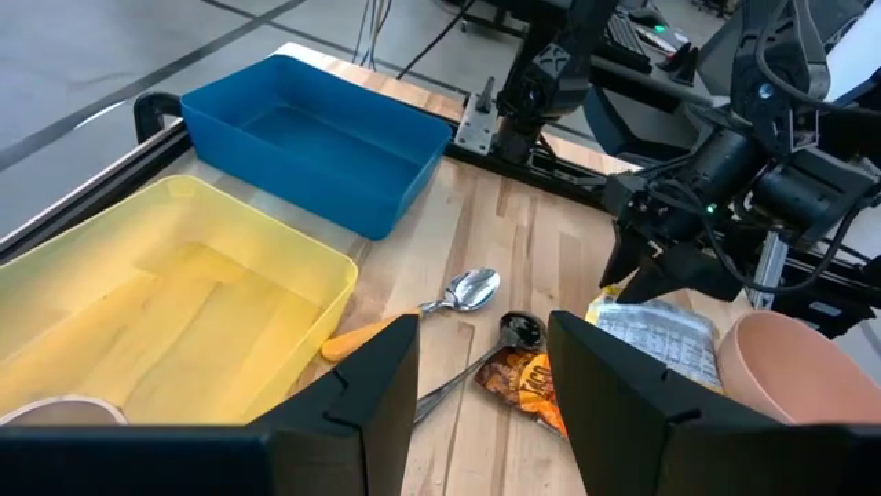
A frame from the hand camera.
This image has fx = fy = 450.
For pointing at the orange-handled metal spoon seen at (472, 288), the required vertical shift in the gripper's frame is down.
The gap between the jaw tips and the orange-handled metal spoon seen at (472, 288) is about 34.1 cm.
